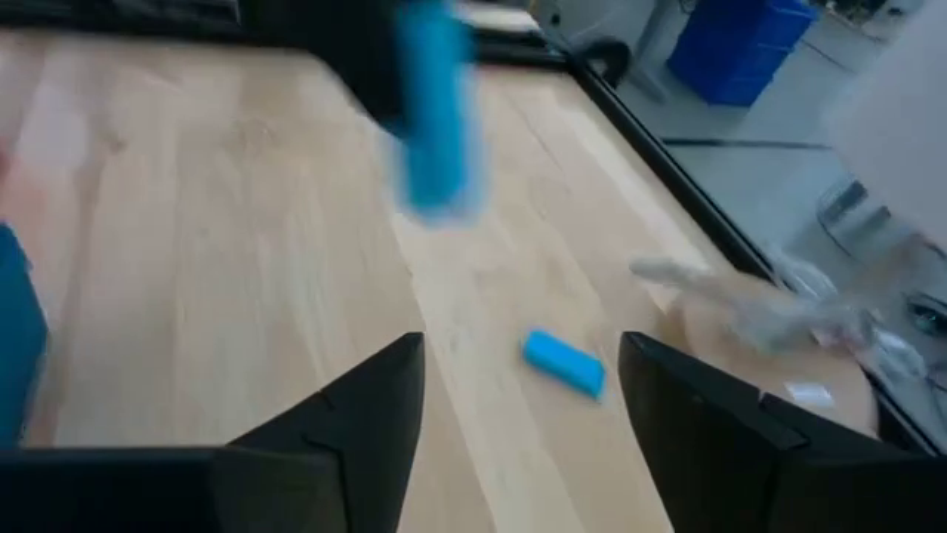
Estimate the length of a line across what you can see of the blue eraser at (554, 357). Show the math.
Real size ~ 5.5 cm
Opposite edges: (526, 343), (604, 382)
Size in pixels = sqrt((604 - 526)**2 + (382 - 343)**2) = 87 px
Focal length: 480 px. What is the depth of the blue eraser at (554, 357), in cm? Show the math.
Depth = focal length * real size / size in pixels = 480 * 5.5 / 87 = 30.3 cm
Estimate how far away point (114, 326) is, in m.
0.26
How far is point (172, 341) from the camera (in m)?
0.26
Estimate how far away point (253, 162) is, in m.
0.37
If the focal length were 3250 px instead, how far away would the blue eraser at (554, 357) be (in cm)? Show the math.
Depth = focal length * real size / size in pixels = 3250 * 5.5 / 87 = 205.5 cm
